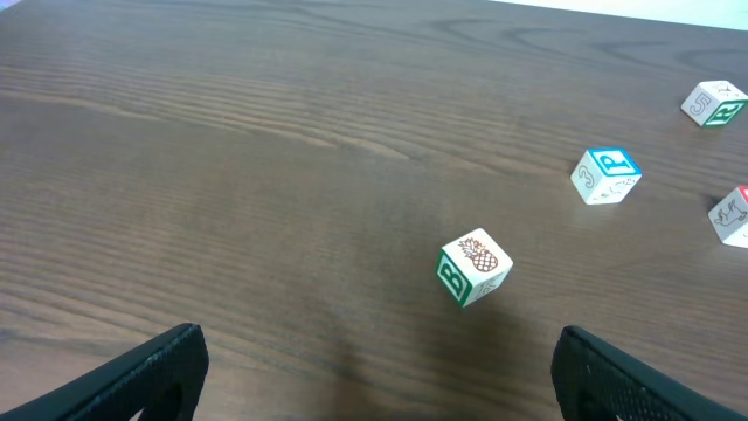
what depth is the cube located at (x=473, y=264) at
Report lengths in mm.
Around 213mm.
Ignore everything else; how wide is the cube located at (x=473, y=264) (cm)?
Around 3.9cm.
